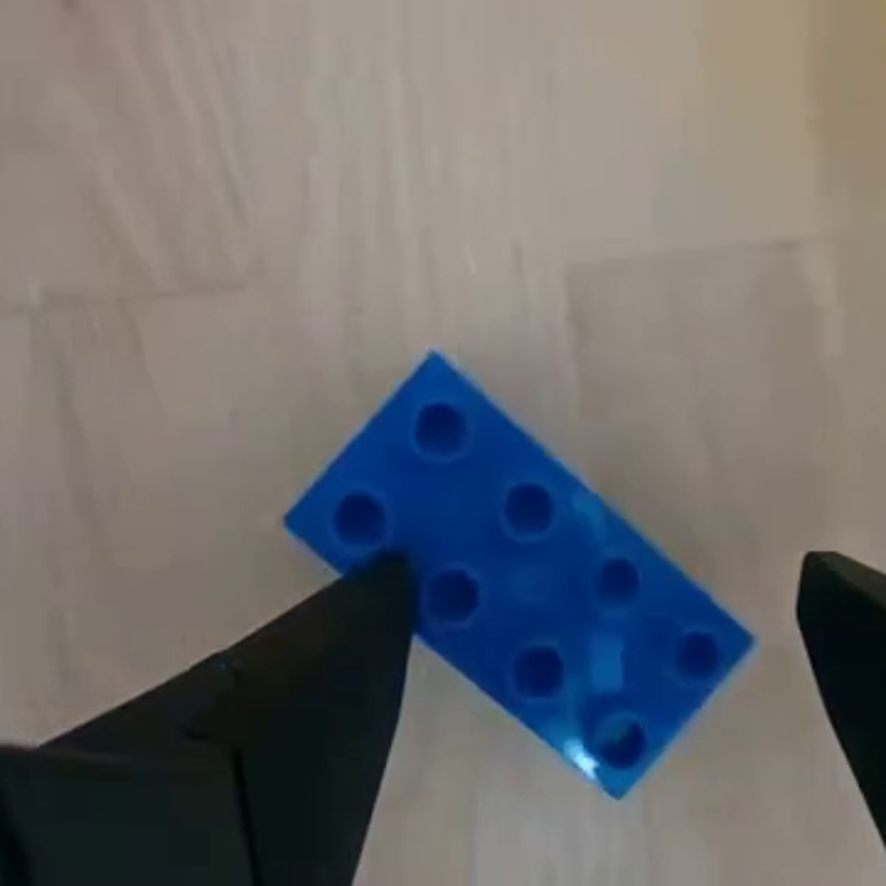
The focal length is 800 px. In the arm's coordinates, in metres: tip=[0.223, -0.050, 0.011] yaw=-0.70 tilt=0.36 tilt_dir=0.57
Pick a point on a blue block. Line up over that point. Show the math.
Blue block: at (520, 572)
Going straight down, the gripper lands at: (603, 582)
Gap right in the image ≈ -0.012 m
Gap up in the image ≈ 0.002 m
Image right, in the arm's axes = (cos(yaw), sin(yaw)) = (cos(-0.70), sin(-0.70)) = (0.765, -0.644)
Image up, in the arm's axes = (-sin(yaw), cos(yaw)) = (0.644, 0.765)
Move = gap right · image right + gap up · image up = -0.012 · (0.765, -0.644) + 0.002 · (0.644, 0.765) = (-0.008, 0.009) m
Goal = tip + move = (0.223, -0.050) + (-0.008, 0.009) = (0.215, -0.041) m
Length of the move = √((-0.008)² + 0.009²) = 0.012 m
Lined up before the move (within 0.02 m)? 0.012 < 0.02, so yes
